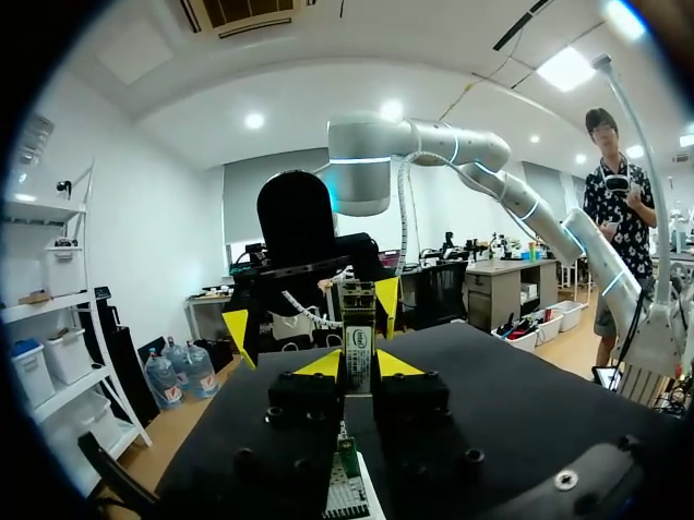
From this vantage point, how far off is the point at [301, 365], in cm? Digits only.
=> 53.3
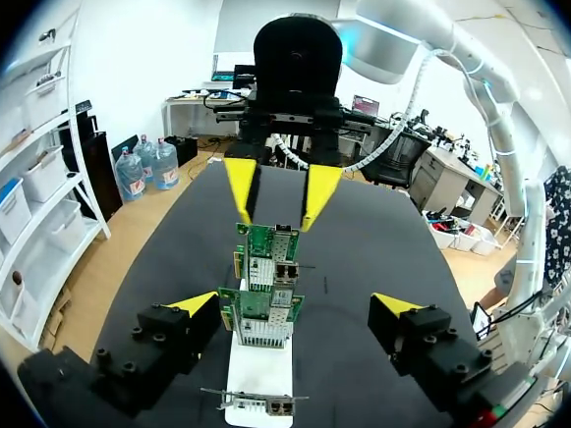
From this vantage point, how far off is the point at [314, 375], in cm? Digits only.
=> 20.7
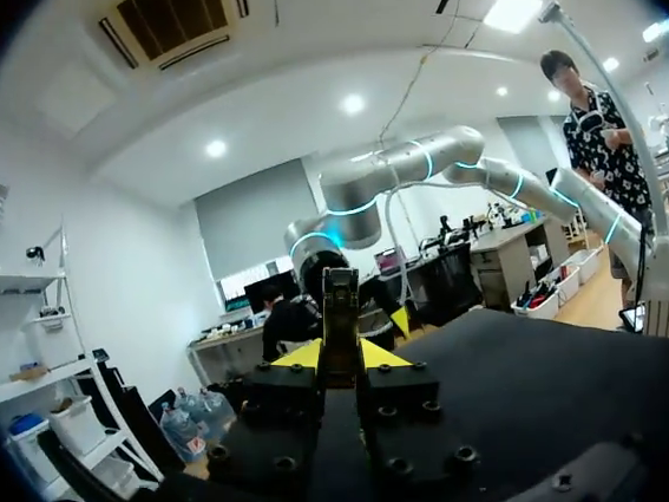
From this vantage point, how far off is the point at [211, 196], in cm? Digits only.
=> 325.7
